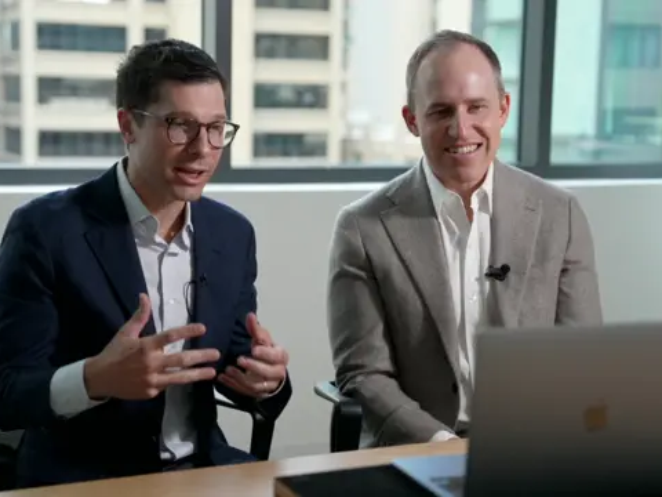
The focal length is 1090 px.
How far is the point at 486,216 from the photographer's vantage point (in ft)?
8.19

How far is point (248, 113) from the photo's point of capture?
403cm

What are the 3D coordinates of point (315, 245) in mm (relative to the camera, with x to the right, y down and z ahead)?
(-55, -12, 3755)

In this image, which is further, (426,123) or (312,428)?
(312,428)

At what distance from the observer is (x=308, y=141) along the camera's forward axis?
166 inches

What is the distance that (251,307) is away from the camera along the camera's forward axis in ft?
7.57

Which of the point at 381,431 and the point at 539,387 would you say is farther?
the point at 381,431

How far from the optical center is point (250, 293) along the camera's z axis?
2.29 meters

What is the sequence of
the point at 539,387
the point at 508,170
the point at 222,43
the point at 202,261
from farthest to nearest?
the point at 222,43 → the point at 508,170 → the point at 202,261 → the point at 539,387

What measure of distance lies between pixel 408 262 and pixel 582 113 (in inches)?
96.1

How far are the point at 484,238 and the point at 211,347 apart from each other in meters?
0.71

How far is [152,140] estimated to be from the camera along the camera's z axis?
2.08 meters

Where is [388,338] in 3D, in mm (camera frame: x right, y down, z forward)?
(127, 201, 2430)

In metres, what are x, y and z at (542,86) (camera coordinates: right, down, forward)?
(0.83, -0.64, 4.30)

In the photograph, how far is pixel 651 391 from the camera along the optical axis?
1.45 m

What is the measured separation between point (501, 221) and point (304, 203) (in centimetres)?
135

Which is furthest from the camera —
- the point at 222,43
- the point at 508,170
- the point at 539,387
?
the point at 222,43

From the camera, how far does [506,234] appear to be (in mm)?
2466

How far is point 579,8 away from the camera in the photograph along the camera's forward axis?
4472 mm

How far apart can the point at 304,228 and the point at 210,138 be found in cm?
165

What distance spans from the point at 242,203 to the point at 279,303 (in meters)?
0.37

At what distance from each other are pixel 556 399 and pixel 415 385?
102 centimetres

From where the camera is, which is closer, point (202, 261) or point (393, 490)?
point (393, 490)
